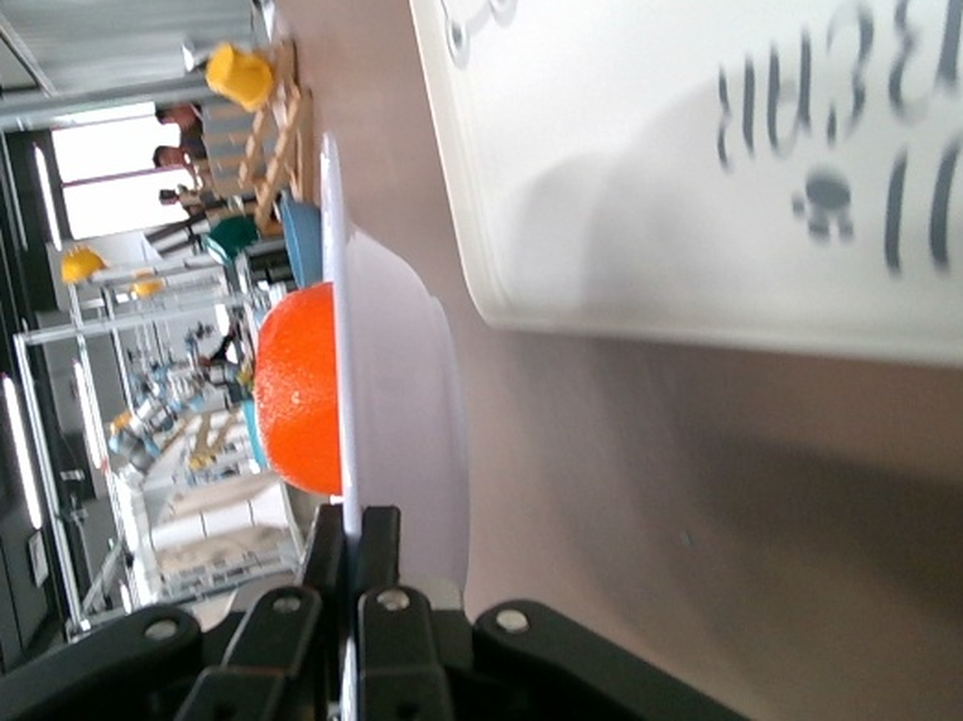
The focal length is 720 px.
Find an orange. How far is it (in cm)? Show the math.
Position in the image: (297, 338)
Endpoints: (292, 293), (300, 487)
Span in pixels = sqrt((300 - 292)^2 + (487 - 293)^2) = 194 px
Physical span: about 6.2 cm
Depth = focal length * physical span / span in pixels = 720 * 6.2 / 194 = 23.0 cm
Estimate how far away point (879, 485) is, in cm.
19.6
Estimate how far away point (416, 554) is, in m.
0.167
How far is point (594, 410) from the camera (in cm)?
35.1
